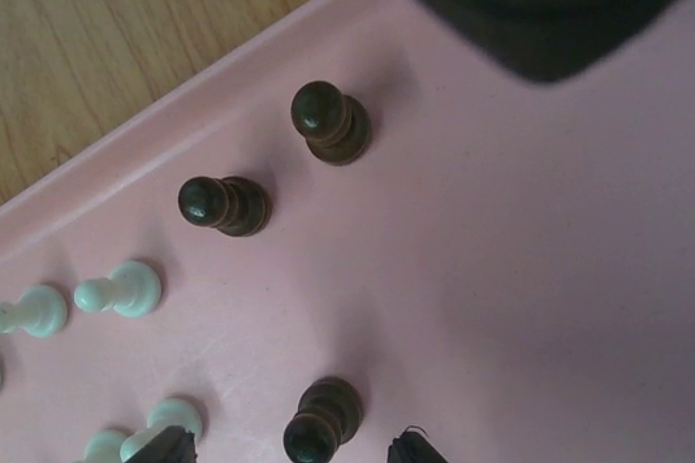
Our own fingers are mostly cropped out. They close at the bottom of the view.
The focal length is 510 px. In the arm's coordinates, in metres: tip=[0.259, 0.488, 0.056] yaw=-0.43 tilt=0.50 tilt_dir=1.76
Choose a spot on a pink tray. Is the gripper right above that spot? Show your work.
Pink tray: at (500, 272)
Going straight down, the gripper lands at: (312, 436)
Offset right in the picture ~ 0.037 m
Offset up in the picture ~ 0.034 m
Picture right, in the arm's axes = (cos(yaw), sin(yaw)) = (cos(-0.43), sin(-0.43)) = (0.909, -0.417)
Picture up, in the arm's axes = (-sin(yaw), cos(yaw)) = (0.417, 0.909)
Move = offset right * picture right + offset up * picture up = 0.037 * (0.909, -0.417) + 0.034 * (0.417, 0.909) = (0.048, 0.015) m
Goal = tip + move = (0.259, 0.488) + (0.048, 0.015) = (0.307, 0.503) m
Distance to move = sqrt(0.048**2 + 0.015**2) = 0.050 m
Lined up (within 0.02 m)? 0.050 >= 0.02, so no
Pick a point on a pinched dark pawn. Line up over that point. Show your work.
Pinched dark pawn: at (231, 204)
Going straight down, the gripper lands at: (312, 436)
Offset right in the picture ~ -0.021 m
Offset up in the picture ~ 0.049 m
Picture right, in the arm's axes = (cos(yaw), sin(yaw)) = (cos(-0.43), sin(-0.43)) = (0.909, -0.417)
Picture up, in the arm's axes = (-sin(yaw), cos(yaw)) = (0.417, 0.909)
Move = offset right * picture right + offset up * picture up = -0.021 * (0.909, -0.417) + 0.049 * (0.417, 0.909) = (0.001, 0.053) m
Goal = tip + move = (0.259, 0.488) + (0.001, 0.053) = (0.260, 0.541) m
Distance to move = sqrt(0.001**2 + 0.053**2) = 0.053 m
Already lined up (within 0.02 m)? 0.053 >= 0.02, so no
